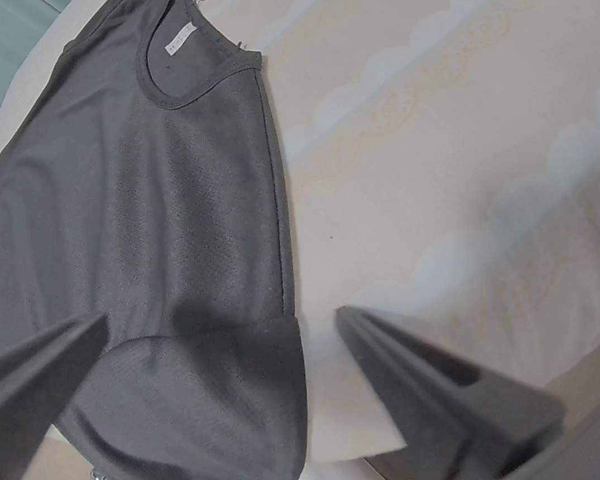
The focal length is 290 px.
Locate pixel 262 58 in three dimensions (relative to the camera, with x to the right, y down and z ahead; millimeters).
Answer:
(-17, -103, 145)

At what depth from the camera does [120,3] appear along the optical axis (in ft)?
0.770

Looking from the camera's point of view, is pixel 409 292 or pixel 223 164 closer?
pixel 409 292

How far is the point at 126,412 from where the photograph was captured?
0.121 metres

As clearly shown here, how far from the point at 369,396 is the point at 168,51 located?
0.251 meters

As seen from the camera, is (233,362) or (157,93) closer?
(233,362)

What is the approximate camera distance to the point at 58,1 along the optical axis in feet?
2.599

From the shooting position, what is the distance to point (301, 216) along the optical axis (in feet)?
0.389

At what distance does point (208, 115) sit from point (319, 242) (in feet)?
0.307

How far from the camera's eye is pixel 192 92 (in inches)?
6.10

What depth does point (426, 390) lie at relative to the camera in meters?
0.070

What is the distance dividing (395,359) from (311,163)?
7.8 centimetres

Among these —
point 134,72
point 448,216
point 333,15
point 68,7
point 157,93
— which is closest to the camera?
point 448,216

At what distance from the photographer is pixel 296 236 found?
11.8 centimetres

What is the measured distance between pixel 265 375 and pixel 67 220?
192 mm

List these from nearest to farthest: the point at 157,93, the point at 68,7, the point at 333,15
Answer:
the point at 333,15, the point at 157,93, the point at 68,7

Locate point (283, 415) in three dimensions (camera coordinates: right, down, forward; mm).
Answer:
(-3, 63, 102)

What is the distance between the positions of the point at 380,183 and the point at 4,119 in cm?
105.0

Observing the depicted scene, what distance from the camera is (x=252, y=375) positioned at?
0.106 meters

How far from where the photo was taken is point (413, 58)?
10.9 cm

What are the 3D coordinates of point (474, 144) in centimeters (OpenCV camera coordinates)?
(6.2, -2.9, 9.4)

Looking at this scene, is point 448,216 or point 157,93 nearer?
point 448,216

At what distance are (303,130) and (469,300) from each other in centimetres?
9.2
